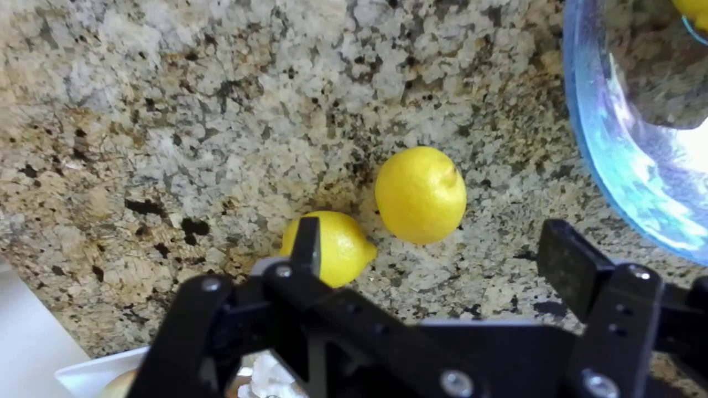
### Teleop here, how wide is the lemon seen at (421, 192) so I can set the jaws?
[A] 8.3 centimetres
[B] 5.7 centimetres
B

### Is the lemon seen at (421, 192) or the speckled granite seen at (207, 116) the nearer one?
[A] the lemon
[B] the speckled granite
A

